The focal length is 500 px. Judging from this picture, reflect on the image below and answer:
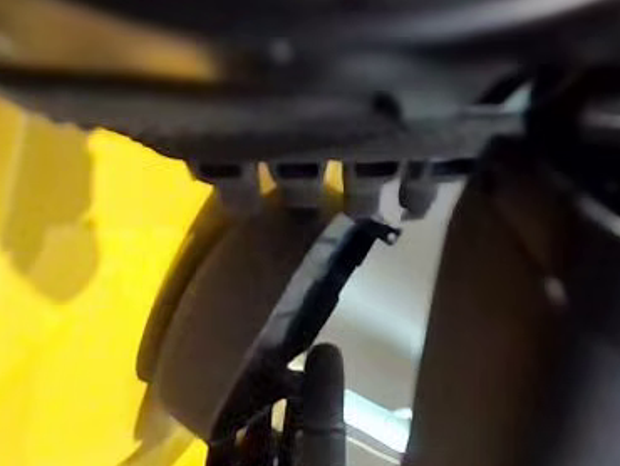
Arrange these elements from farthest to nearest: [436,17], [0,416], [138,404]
[138,404], [0,416], [436,17]

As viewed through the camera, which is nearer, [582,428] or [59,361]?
[582,428]

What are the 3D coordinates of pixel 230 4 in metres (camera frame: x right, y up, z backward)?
(-0.007, 0.020, -0.045)

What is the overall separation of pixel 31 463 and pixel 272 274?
10.4 cm

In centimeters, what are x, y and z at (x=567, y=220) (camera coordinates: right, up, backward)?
(2.4, 0.1, -4.6)

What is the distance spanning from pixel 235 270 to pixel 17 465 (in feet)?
0.31

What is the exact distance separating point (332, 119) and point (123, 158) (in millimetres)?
110

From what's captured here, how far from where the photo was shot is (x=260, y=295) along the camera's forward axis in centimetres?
18.5

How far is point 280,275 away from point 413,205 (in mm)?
72

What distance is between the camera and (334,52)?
0.05 meters

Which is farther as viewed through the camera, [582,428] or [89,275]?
[89,275]

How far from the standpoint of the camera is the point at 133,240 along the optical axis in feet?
0.57

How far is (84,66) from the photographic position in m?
0.05

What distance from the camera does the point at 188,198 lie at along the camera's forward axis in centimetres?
19.2

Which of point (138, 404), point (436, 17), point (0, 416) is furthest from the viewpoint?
point (138, 404)

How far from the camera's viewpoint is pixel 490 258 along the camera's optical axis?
5.7 centimetres

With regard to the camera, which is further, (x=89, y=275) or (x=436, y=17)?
(x=89, y=275)

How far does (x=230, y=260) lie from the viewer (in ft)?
0.63

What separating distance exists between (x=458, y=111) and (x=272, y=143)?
0.090 ft

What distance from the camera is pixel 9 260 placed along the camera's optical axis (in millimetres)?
128

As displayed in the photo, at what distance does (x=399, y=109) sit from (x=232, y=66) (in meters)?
0.02

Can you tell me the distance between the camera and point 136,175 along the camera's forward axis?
0.16 metres

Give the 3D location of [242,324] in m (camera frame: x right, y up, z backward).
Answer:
(-0.025, -0.035, -0.187)
